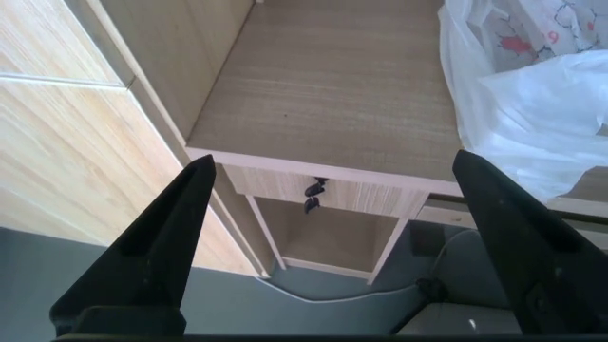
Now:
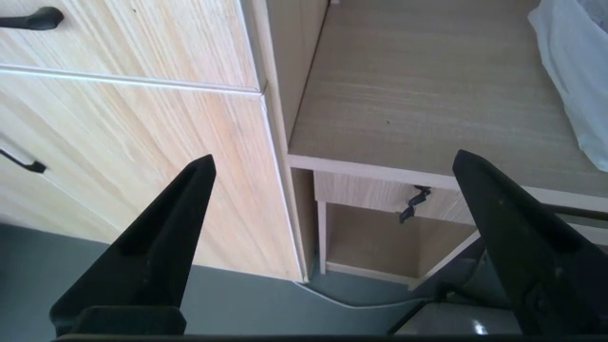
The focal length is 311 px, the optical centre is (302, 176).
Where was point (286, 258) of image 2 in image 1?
[233, 252]
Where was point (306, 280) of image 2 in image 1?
[265, 275]
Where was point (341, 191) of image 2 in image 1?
[255, 184]
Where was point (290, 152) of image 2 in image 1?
[188, 145]
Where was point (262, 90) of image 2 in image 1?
[127, 85]
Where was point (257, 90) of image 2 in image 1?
[122, 85]
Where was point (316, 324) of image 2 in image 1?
[275, 318]
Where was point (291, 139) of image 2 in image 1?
[191, 132]
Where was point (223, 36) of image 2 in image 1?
[68, 34]
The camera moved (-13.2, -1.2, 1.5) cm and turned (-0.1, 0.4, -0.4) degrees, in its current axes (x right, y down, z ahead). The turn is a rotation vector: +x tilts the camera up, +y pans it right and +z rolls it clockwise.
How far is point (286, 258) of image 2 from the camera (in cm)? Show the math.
Match in image 1: (233, 252)
Lens distortion: small
Without the rotation = (233, 252) rotated by (0.1, -0.4, 0.4) degrees = (230, 251)
Parallax in x = 230 - 286 = -56 px
Pixels from centre = 230 - 302 = -72 px
Depth = (focal length * move right - pixels from centre * move ahead) / parallax = (311 * (-13.2) - (-72) * 1.5) / (-56) = (-4105.2 - (-108)) / (-56) = -3997.2 / (-56) = 71.4 cm
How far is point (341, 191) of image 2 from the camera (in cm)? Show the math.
Match in image 1: (255, 184)
Lens distortion: small
Without the rotation = (255, 184) rotated by (0.1, -0.4, 0.4) degrees = (253, 183)
Parallax in x = 253 - 341 = -88 px
Pixels from centre = 253 - 302 = -49 px
Depth = (focal length * move right - pixels from centre * move ahead) / parallax = (311 * (-13.2) - (-49) * 1.5) / (-88) = (-4105.2 - (-73.5)) / (-88) = -4031.7 / (-88) = 45.8 cm
